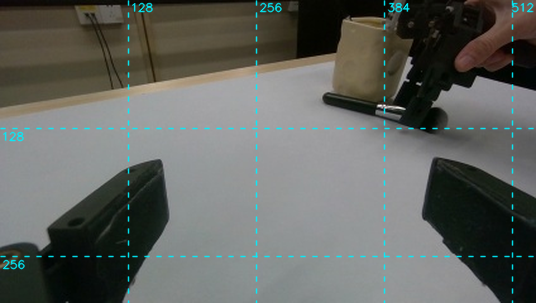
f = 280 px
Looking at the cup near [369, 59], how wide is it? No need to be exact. Around 98 millimetres, I'd say.
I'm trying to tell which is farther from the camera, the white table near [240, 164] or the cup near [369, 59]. I think the cup.
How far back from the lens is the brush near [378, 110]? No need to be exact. Estimated at 375 millimetres.
